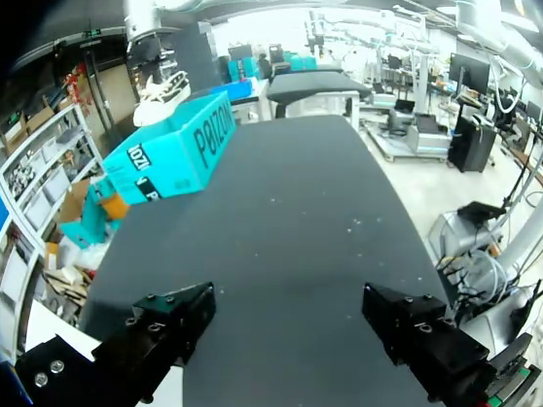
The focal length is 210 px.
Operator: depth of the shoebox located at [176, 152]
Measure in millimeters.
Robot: 398
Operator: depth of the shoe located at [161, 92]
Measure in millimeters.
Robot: 406
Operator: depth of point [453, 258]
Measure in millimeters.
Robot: 663
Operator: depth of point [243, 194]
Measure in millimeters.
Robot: 433
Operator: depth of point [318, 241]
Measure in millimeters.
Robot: 311
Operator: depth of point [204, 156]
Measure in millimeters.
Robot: 483
